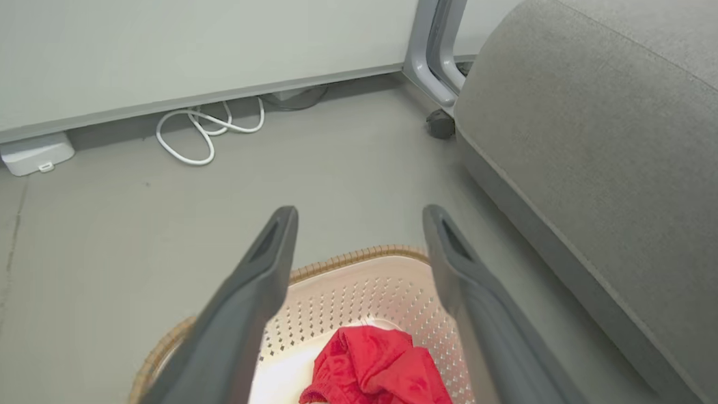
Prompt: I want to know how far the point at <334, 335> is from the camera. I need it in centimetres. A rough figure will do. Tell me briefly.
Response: It's about 37 centimetres away.

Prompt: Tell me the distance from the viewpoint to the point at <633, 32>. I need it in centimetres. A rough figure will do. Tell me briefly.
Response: Somewhere near 31 centimetres.

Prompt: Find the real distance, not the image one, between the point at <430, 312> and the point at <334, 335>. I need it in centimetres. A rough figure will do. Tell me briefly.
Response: Approximately 11 centimetres.

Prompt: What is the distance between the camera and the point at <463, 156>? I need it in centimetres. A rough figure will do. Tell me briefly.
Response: 56 centimetres.

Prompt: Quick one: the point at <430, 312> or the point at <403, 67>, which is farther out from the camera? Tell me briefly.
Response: The point at <403, 67> sits farther back.

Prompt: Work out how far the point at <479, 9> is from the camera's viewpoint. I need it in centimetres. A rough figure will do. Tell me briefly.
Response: About 71 centimetres from the camera.

